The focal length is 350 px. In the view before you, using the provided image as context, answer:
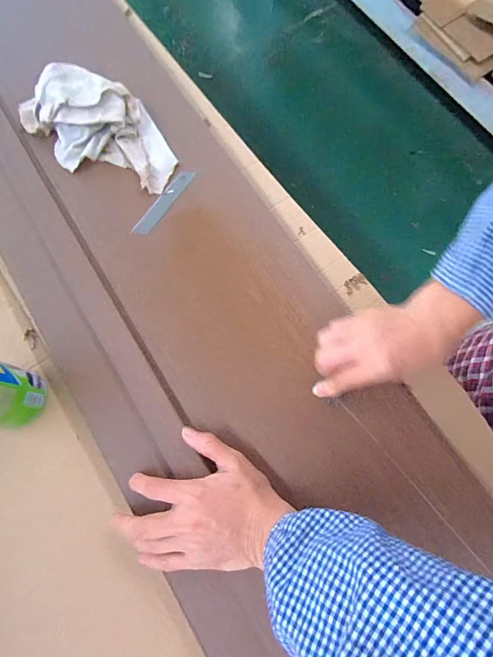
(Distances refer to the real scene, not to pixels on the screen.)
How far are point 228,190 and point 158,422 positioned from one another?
276 millimetres

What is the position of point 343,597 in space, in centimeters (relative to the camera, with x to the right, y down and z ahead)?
(5.8, 16.3, 21.1)

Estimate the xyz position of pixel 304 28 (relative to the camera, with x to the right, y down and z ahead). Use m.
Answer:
(0.267, -1.374, 1.606)

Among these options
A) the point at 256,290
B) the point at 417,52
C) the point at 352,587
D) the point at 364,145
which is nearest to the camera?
the point at 352,587

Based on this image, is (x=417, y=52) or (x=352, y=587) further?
(x=417, y=52)

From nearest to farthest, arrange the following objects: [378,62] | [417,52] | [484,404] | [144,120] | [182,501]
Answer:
[182,501], [144,120], [484,404], [417,52], [378,62]

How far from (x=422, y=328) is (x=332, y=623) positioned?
0.722 feet

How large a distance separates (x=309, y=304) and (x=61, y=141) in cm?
35.8

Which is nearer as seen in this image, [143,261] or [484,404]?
[143,261]

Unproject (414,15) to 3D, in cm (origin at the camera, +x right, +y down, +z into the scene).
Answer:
(61.0, -114.0, 127.5)

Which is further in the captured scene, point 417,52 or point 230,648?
point 417,52

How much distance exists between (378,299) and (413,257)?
1221 mm

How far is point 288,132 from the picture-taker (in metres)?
1.823

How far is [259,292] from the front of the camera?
1.272 ft

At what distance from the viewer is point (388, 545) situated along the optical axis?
0.223 m

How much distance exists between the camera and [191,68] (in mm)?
1673

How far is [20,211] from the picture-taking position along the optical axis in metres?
0.409

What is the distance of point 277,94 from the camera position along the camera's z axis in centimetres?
177.3

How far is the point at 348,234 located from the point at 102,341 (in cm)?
159.1

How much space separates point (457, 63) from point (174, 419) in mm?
1560

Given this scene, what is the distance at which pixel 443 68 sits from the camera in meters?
1.271

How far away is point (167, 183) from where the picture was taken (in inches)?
16.48

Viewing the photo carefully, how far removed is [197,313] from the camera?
378 mm
